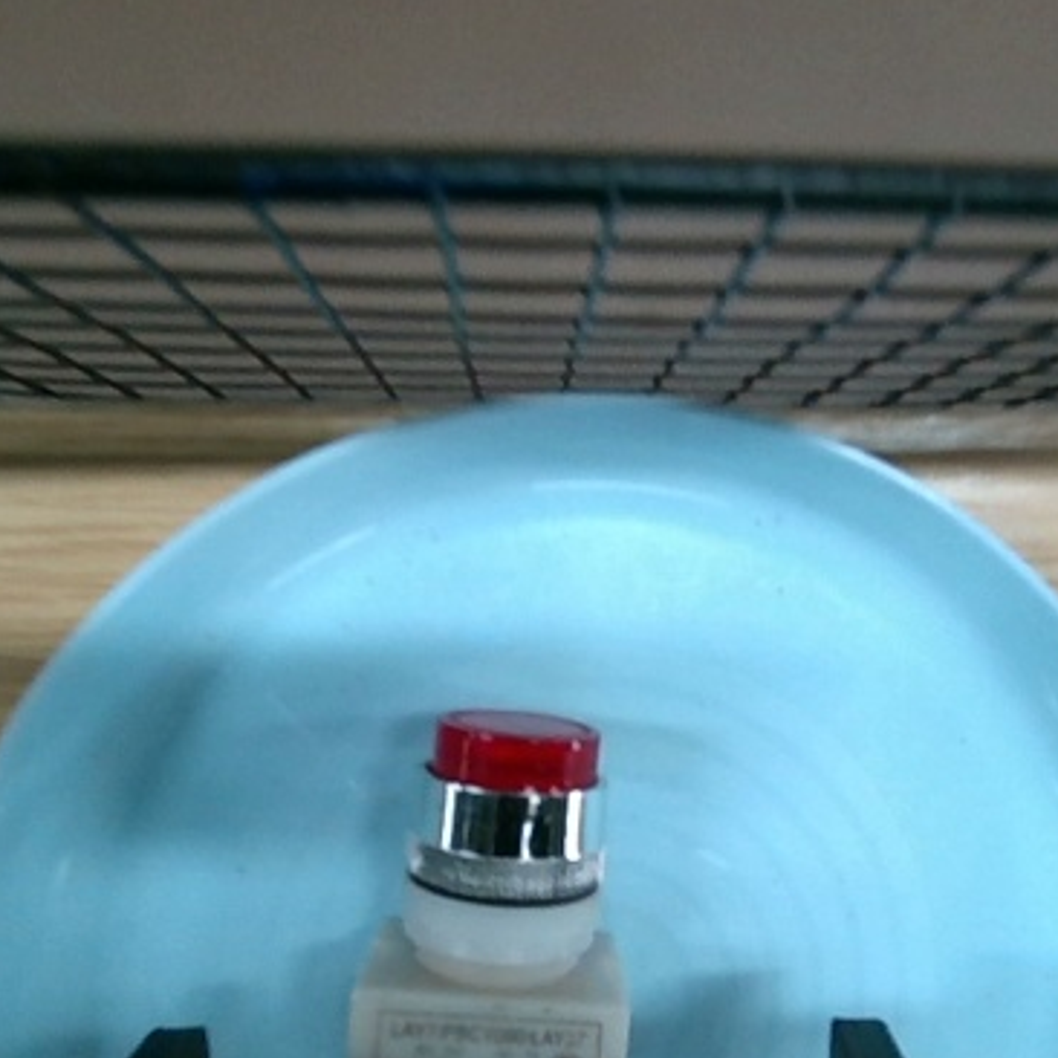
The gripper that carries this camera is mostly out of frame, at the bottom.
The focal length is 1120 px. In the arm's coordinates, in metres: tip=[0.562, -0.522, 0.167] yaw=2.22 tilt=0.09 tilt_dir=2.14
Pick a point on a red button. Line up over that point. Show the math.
Red button: pixel (504, 1004)
Where the gripper would land: (525, 1054)
Gap right in the image ≈ -0.003 m
Gap up in the image ≈ 0.012 m
Image right, in the arm's axes = (cos(yaw), sin(yaw)) = (cos(2.22), sin(2.22)) = (-0.605, 0.797)
Image up, in the arm's axes = (-sin(yaw), cos(yaw)) = (-0.797, -0.605)
Move = gap right × image right + gap up × image up = -0.003 × (-0.605, 0.797) + 0.012 × (-0.797, -0.605) = (-0.008, -0.010) m
Goal = tip + move = (0.562, -0.522) + (-0.008, -0.010) = (0.554, -0.532) m
Distance to move = √((-0.008)² + (-0.010)²) = 0.013 m
Lined up before the move (within 0.02 m)? 0.013 < 0.02, so yes
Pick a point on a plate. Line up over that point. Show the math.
Plate: pixel (906, 764)
Where the gripper would land: (525, 1054)
Gap right in the image ≈ 0.063 m
Gap up in the image ≈ 0.038 m
Image right, in the arm's axes = (cos(yaw), sin(yaw)) = (cos(2.22), sin(2.22)) = (-0.605, 0.797)
Image up, in the arm's axes = (-sin(yaw), cos(yaw)) = (-0.797, -0.605)
Move = gap right × image right + gap up × image up = 0.063 × (-0.605, 0.797) + 0.038 × (-0.797, -0.605) = (-0.068, 0.027) m
Goal = tip + move = (0.562, -0.522) + (-0.068, 0.027) = (0.494, -0.495) m
Distance to move = √((-0.068)² + 0.027²) = 0.073 m
Lined up before the move (within 0.02 m)? 0.073 ≥ 0.02, so no
